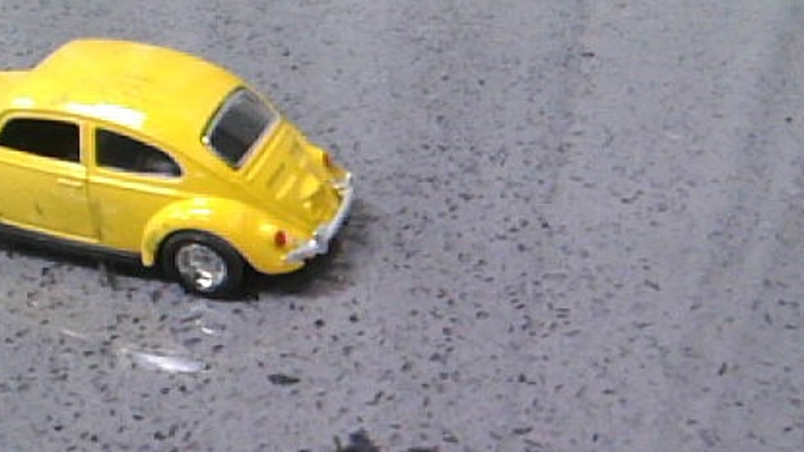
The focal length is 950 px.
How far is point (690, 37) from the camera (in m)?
0.335
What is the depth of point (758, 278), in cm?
22.5
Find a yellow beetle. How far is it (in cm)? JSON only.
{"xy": [136, 150], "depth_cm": 20.1}
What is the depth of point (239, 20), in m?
0.332
